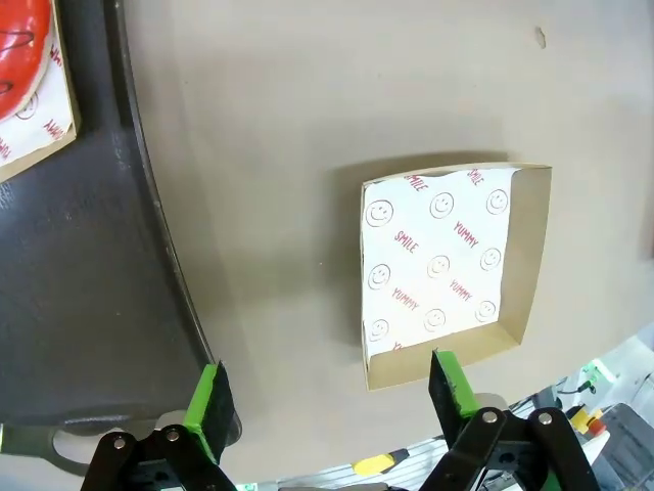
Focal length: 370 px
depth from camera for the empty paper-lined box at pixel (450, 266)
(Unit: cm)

24.7

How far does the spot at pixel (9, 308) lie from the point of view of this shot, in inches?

7.3

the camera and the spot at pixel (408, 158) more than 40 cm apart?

no

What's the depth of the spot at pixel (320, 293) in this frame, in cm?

23.3

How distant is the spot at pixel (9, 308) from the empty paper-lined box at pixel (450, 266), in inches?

12.2

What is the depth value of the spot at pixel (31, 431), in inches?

8.8

